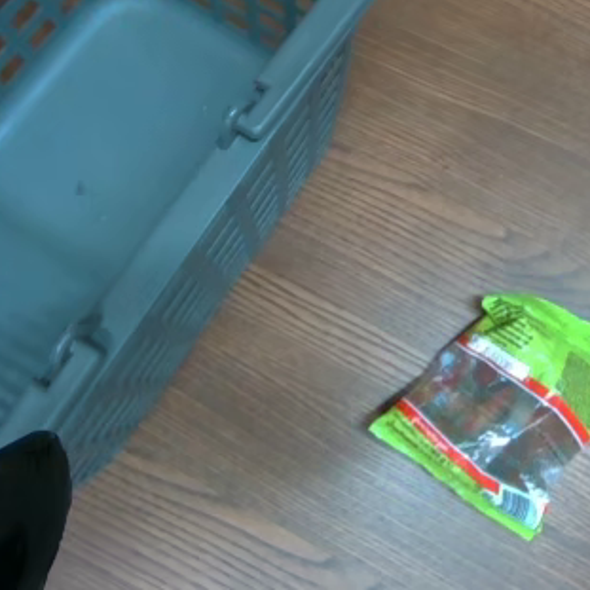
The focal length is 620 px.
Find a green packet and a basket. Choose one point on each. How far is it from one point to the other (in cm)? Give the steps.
Green packet: pixel (522, 389), depth: about 44.3 cm
Basket: pixel (63, 67), depth: about 50.7 cm
Gap across the image: about 44.4 cm
Depth gap = 50.7 - 44.3 = 6.4 cm
Straight-line distance = sqrt(gap across the image^2 + depth gap^2) = sqrt(44.4^2 + 6.4^2) = 44.9 cm
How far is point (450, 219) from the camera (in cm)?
51.2
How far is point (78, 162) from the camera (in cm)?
49.2
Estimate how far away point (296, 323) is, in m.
0.486
